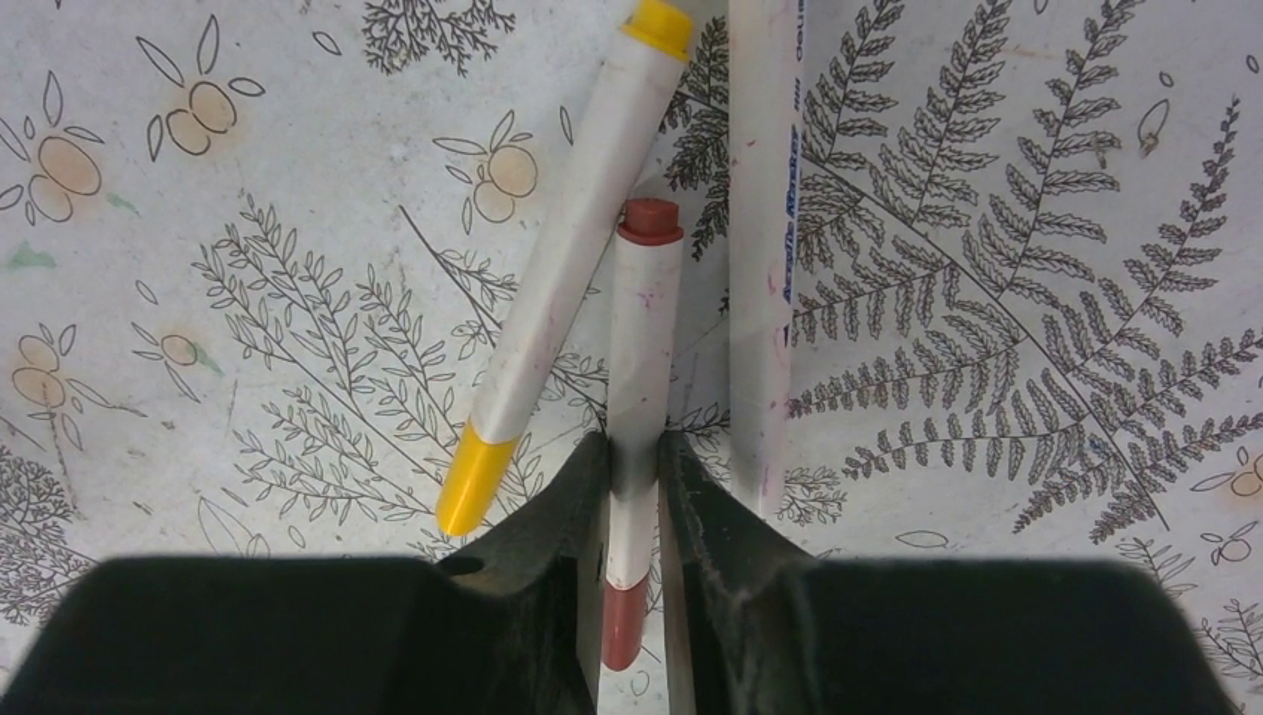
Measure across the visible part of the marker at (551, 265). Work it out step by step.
Physical span ≈ 1.2 cm
Endpoints: (531, 257), (589, 281)
Apparent span = sqrt((589 - 531)^2 + (281 - 257)^2) = 63 px
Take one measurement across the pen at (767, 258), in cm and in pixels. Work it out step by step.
Physical span ≈ 1.2 cm
Endpoints: (730, 258), (794, 258)
Apparent span = 794 - 730 = 64 px
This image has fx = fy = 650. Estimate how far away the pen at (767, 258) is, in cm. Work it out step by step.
Distance from the camera = focal length * physical span / apparent span = 650 * 1.2 / 64 = 12.2 cm
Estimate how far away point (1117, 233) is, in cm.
12.4
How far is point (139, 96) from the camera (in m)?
0.127
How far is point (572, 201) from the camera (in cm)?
12.2
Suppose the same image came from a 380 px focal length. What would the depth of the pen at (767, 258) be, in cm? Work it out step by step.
Distance from the camera = focal length * physical span / apparent span = 380 * 1.2 / 64 = 7.1 cm
